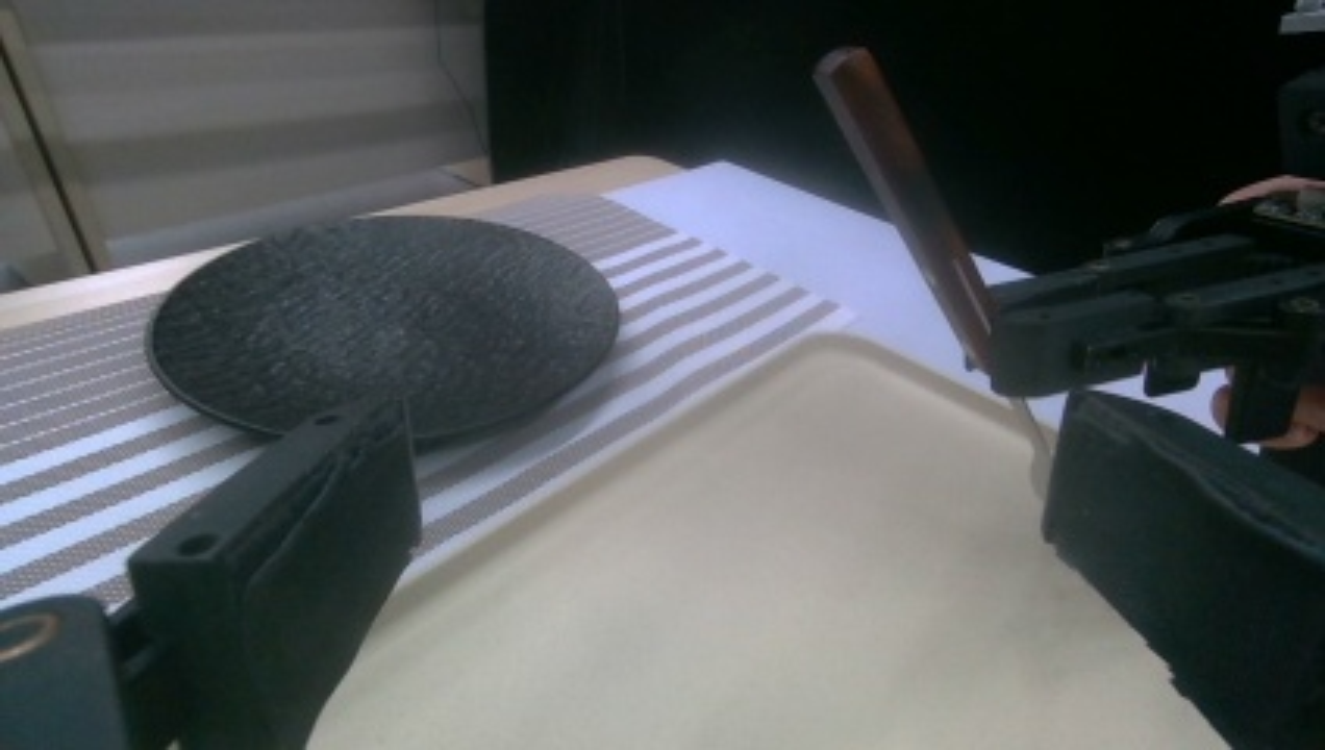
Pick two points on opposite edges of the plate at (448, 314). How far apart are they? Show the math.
Physical size ≈ 20.0 cm
Opposite edges: (155, 317), (614, 335)
Size in the image = √((614 − 155)² + (335 − 317)²) = 459 px
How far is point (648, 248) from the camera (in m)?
0.461
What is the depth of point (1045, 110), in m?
0.761
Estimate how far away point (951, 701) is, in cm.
21.0
